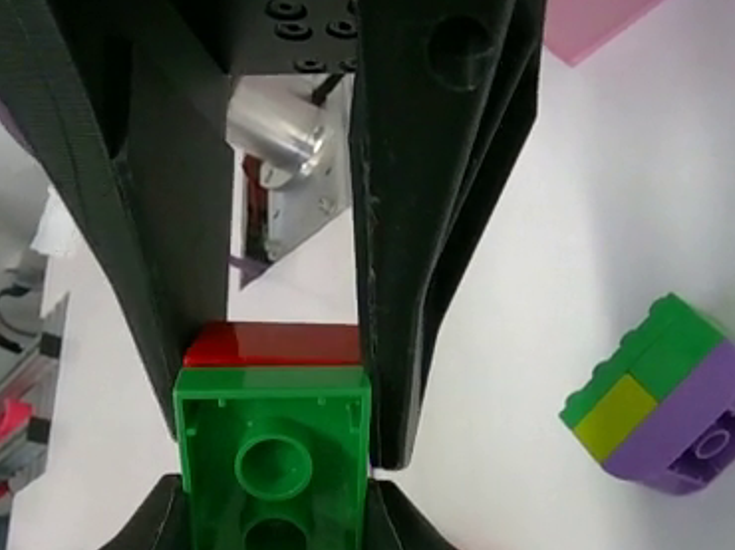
Looking at the front of a transparency of this image, is the two-brick block @ column 682, row 400 on the left or right of the green brick @ column 271, row 437?

right

Using a depth slice that isolates whichever of the two-brick block @ column 682, row 400 and the green brick @ column 271, row 437 is nearer, would the slice exclude the green brick @ column 271, row 437?

no

If the camera photo were rotated 360 degrees, which side of the green brick @ column 271, row 437 would the two-brick block @ column 682, row 400 appear on: right or left?

right

